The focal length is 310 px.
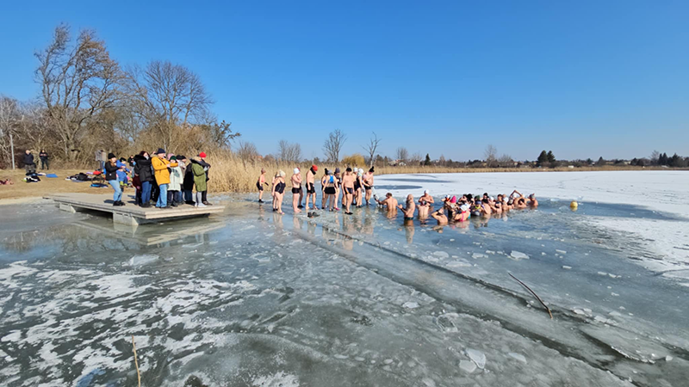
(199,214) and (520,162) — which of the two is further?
(520,162)

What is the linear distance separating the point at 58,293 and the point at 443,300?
4.42 meters

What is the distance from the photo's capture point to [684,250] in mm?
5750

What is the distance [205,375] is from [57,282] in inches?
121

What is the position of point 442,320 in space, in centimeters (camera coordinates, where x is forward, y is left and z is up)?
(310, -98, -128)

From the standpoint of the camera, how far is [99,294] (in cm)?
355

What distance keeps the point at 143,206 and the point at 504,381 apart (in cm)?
875

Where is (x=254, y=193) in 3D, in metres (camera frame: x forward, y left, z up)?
(16.52, 4.81, 0.02)

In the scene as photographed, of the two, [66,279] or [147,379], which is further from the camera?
[66,279]

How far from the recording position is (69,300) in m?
3.38

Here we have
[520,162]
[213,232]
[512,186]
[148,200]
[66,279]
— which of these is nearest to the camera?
[66,279]

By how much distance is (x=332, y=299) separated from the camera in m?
3.52

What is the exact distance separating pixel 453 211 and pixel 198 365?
8399 mm

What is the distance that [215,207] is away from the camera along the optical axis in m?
8.66

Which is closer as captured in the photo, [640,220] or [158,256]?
[158,256]

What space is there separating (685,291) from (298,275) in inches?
196

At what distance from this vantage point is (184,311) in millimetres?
3197

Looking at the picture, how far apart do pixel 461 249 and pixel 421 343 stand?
3.48 meters

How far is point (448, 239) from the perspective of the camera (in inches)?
263

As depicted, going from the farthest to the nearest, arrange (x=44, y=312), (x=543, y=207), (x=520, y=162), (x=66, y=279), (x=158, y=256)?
(x=520, y=162) → (x=543, y=207) → (x=158, y=256) → (x=66, y=279) → (x=44, y=312)

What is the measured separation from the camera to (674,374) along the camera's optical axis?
92.0 inches

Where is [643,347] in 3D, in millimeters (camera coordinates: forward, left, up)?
(2695, -2612, -1342)

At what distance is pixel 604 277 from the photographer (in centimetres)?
443
